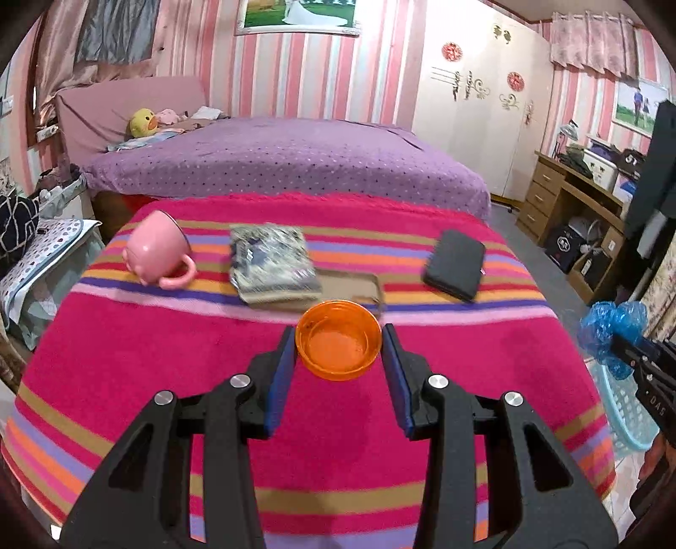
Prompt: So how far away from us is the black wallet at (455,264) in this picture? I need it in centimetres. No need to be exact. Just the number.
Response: 34

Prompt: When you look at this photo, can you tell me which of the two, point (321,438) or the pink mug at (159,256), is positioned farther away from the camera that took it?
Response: pink mug at (159,256)

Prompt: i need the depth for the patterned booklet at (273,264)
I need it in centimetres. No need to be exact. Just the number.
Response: 28

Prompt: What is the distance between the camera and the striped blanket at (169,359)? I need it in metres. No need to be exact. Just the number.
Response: 0.20

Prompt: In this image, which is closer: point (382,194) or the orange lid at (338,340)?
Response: orange lid at (338,340)

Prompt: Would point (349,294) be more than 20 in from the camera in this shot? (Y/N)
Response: N

